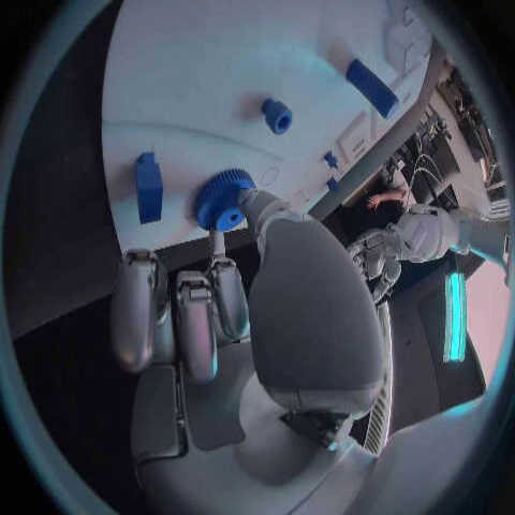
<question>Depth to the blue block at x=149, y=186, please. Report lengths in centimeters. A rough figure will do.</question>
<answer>About 6 cm.</answer>
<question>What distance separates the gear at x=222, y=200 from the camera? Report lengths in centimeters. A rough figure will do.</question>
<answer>About 13 cm.</answer>
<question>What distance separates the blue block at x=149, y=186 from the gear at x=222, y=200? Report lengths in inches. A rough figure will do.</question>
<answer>About 3 in.</answer>
